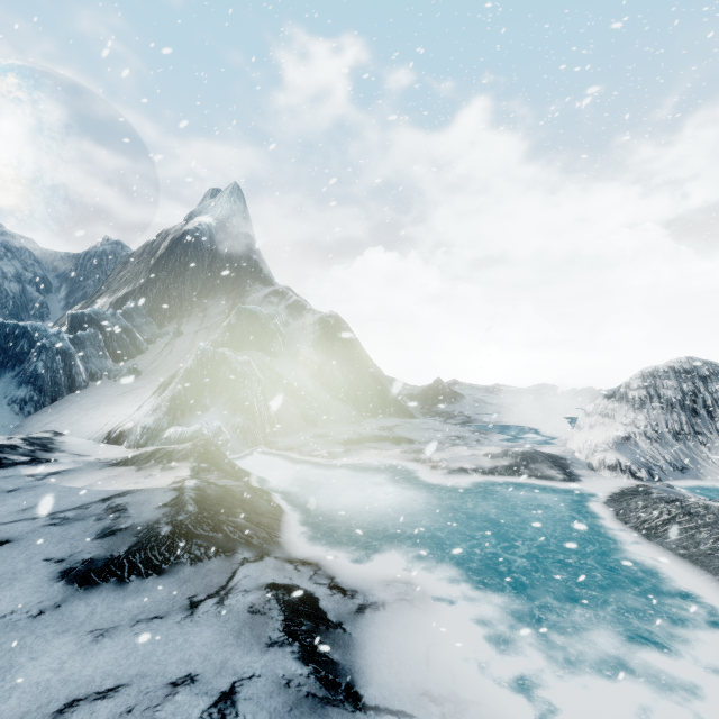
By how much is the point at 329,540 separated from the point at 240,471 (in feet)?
20.6

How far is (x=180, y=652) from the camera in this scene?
4.82 m

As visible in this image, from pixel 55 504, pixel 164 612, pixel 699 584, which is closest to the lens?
pixel 164 612

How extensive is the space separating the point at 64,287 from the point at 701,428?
8825 centimetres

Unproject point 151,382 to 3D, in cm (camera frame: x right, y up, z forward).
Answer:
(-1522, -168, 2625)

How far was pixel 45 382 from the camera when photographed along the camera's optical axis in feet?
78.1

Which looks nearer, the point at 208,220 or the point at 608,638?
the point at 608,638

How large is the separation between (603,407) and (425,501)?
1273 centimetres

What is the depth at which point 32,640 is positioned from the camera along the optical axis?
201 inches

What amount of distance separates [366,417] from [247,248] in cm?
3085

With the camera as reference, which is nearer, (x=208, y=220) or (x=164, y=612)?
(x=164, y=612)

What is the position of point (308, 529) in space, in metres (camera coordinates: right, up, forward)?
(-1.38, -4.60, 9.72)

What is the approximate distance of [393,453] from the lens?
18453mm

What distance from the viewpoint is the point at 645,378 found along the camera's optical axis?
18422mm

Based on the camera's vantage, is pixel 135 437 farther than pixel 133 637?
Yes

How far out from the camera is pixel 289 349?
32625 mm

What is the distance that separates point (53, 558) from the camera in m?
6.99

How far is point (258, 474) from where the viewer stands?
1546 cm

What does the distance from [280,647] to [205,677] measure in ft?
3.14

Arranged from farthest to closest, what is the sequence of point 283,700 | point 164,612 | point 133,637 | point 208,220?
point 208,220
point 164,612
point 133,637
point 283,700

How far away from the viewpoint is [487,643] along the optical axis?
18.6 feet

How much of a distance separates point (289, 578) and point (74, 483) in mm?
9703

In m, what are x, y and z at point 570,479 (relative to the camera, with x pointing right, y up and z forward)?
(8.19, -4.65, 13.98)
